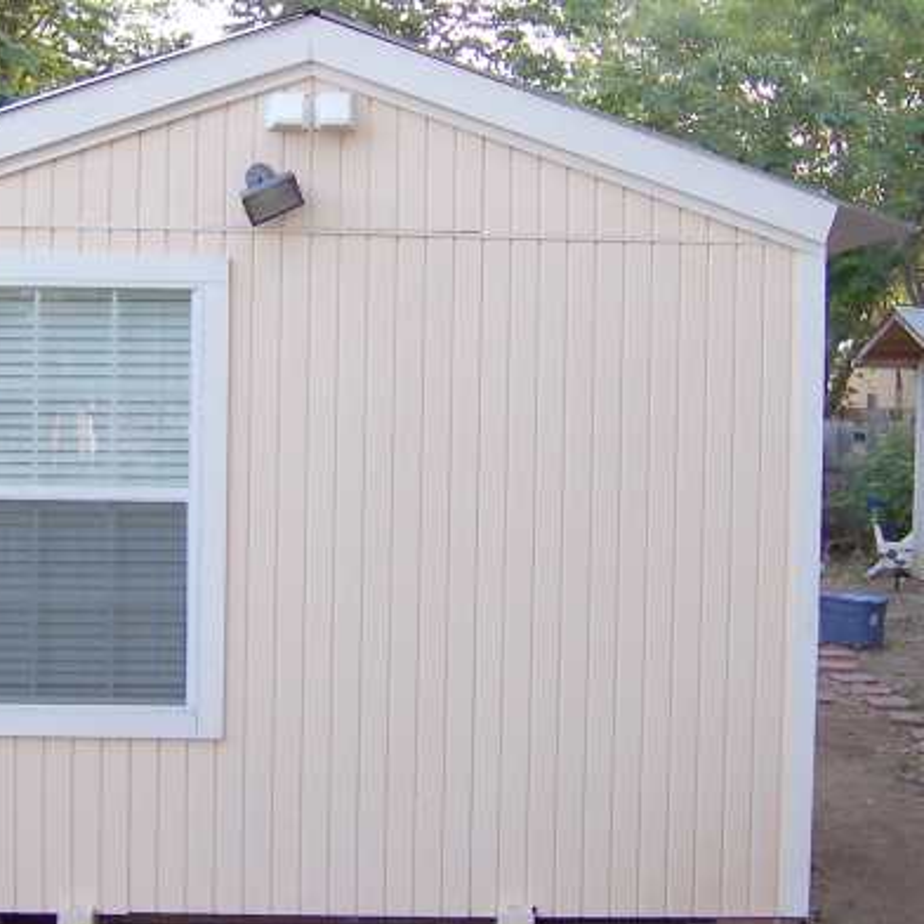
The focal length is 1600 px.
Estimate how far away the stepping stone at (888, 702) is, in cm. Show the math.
Edge pixels: (867, 701), (910, 701)
Actual size ≈ 26.7 cm
Apparent size = 910 − 867 = 43 px
Depth = focal length × actual size / apparent size = 1600 × 26.7 / 43 = 993.5 cm
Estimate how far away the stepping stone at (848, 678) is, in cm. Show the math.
Edge pixels: (828, 677), (874, 678)
Actual size ≈ 31.1 cm
Apparent size = √((874 − 828)² + (678 − 677)²) = 46 px
Depth = focal length × actual size / apparent size = 1600 × 31.1 / 46 = 1081.7 cm
